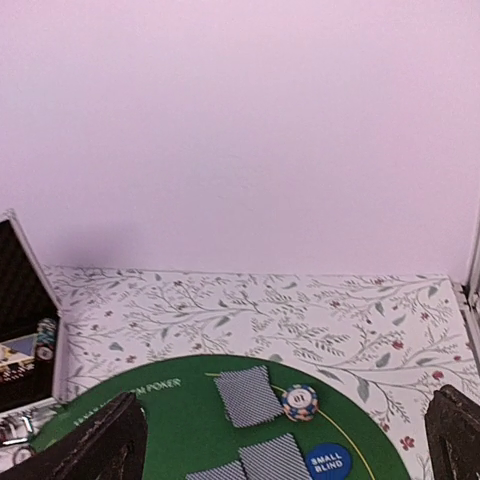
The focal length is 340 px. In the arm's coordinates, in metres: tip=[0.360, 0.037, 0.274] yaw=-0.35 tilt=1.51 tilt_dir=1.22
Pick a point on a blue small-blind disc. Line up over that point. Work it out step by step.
Blue small-blind disc: pixel (330, 459)
Going straight down, the gripper lands: below the picture
Gap right in the picture ~ 0.020 m
Gap up in the picture ~ 0.098 m
Picture right, in the arm's axes = (cos(yaw), sin(yaw)) = (cos(-0.35), sin(-0.35)) = (0.939, -0.343)
Picture up, in the arm's axes = (-sin(yaw), cos(yaw)) = (0.343, 0.939)
Move = gap right * picture right + gap up * picture up = 0.020 * (0.939, -0.343) + 0.098 * (0.343, 0.939) = (0.052, 0.085) m
New position = tip + move = (0.360, 0.037) + (0.052, 0.085) = (0.412, 0.122) m
Length of the move = sqrt(0.052**2 + 0.085**2) = 0.100 m
Already lined up (within 0.02 m)? 0.100 >= 0.02, so no
